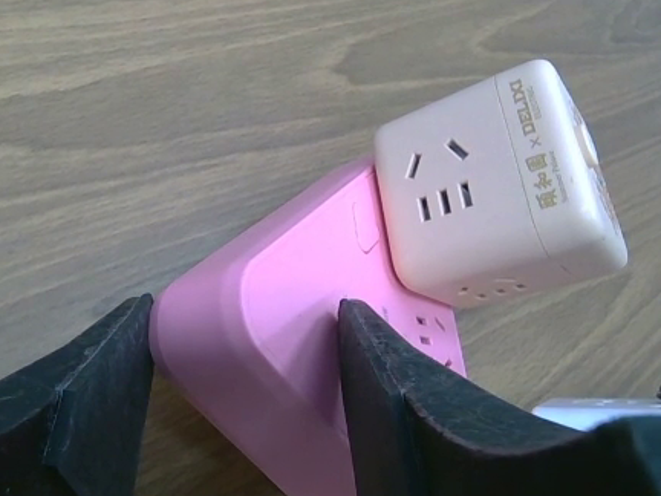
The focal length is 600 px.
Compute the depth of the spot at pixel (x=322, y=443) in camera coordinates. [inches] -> ~5.5 in
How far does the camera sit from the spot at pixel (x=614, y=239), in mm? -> ~160 mm
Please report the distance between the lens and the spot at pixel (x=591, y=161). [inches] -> ~6.4 in
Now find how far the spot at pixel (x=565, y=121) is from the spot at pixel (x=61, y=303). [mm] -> ~151 mm
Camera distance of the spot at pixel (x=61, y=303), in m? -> ~0.175 m
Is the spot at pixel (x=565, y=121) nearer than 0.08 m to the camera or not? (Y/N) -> N
